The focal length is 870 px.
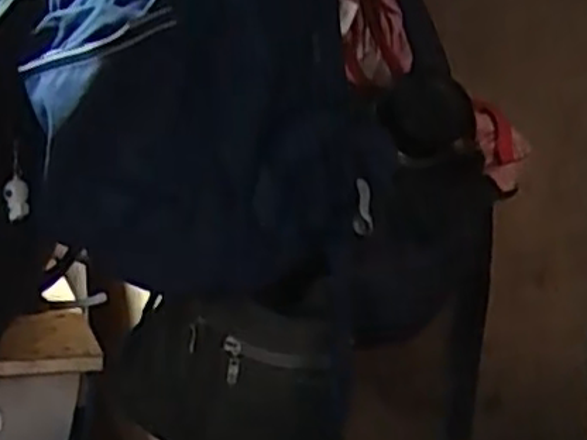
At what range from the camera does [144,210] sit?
67.7 centimetres

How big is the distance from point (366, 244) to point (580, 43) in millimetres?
458

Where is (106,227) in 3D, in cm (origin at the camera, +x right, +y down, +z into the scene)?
(-15.6, 0.7, 71.9)

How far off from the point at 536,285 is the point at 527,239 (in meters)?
0.07

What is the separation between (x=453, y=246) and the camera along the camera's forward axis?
74.5cm

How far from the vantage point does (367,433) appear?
1.02 meters

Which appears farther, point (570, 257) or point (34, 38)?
point (570, 257)

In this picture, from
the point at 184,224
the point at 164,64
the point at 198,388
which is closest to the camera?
the point at 164,64

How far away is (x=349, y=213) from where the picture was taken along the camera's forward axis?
65.3 cm

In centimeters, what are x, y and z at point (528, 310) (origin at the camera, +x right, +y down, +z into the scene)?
(27.9, 10.8, 109.1)

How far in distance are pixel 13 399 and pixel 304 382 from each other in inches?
11.56

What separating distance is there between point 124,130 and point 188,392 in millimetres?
261

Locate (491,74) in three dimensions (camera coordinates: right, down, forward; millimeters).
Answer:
(214, -159, 971)

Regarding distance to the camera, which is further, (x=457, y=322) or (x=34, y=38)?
(x=457, y=322)

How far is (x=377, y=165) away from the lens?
0.73 m

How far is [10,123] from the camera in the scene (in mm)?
778

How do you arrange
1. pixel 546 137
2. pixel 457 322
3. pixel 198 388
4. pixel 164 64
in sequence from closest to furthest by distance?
pixel 164 64 < pixel 198 388 < pixel 457 322 < pixel 546 137

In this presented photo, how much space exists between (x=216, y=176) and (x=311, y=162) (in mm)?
67

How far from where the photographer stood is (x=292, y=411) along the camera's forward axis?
73.6cm

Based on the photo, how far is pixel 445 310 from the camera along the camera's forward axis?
0.89 m

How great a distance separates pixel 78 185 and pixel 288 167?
212mm

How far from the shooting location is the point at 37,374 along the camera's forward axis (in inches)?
33.35

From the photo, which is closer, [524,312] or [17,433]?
[17,433]
